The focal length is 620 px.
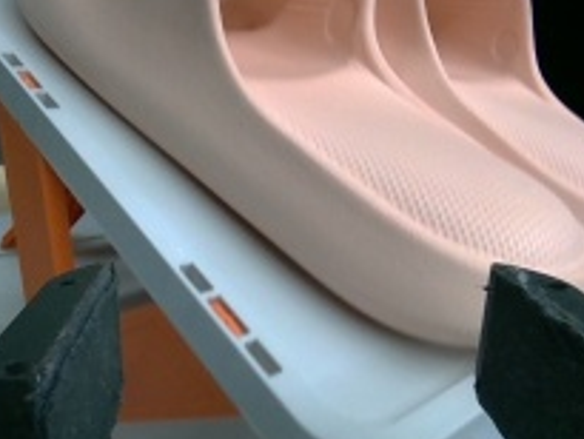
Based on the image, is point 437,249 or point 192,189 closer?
point 437,249

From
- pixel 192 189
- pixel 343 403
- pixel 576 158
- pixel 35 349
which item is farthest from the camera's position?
pixel 576 158

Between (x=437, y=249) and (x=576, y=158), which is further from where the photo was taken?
(x=576, y=158)

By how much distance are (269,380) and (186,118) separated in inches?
3.24

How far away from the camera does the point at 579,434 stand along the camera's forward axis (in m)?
0.078

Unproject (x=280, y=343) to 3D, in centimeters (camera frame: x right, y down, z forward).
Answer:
(-0.3, 2.9, 14.1)

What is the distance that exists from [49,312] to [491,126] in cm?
19.1

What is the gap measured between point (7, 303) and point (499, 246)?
0.271 m

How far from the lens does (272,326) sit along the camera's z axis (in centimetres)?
14.5

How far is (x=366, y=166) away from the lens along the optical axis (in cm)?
16.1

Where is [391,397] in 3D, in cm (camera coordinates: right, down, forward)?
(2.3, 4.1, 14.2)

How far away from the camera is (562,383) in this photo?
0.267 feet

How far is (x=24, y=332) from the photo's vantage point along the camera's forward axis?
0.220 feet

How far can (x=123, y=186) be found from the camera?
16.6 centimetres

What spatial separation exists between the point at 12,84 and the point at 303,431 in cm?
14.2

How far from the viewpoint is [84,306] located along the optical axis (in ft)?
0.237

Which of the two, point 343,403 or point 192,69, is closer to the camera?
point 343,403

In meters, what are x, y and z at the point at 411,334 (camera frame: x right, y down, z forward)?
(0.030, 0.029, 0.156)

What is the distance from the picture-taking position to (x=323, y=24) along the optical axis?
0.239m

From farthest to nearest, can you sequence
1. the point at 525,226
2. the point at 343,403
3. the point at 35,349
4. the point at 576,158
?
1. the point at 576,158
2. the point at 525,226
3. the point at 343,403
4. the point at 35,349

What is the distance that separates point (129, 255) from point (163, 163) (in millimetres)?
39

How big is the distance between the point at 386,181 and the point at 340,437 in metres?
0.065

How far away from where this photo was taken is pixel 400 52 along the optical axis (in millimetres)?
245
